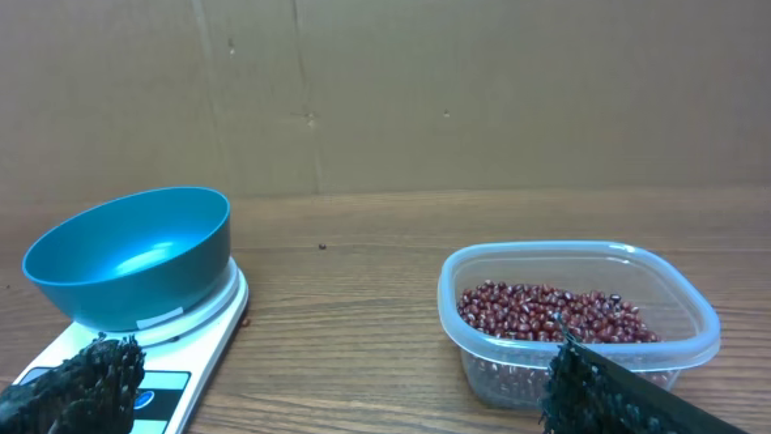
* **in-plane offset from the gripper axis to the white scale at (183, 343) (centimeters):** left 13.7 / down 17.2
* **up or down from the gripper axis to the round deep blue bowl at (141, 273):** down
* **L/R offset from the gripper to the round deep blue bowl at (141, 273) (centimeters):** left 15.0
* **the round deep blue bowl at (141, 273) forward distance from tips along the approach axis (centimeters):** 18.3
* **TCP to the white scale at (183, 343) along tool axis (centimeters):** 19.6
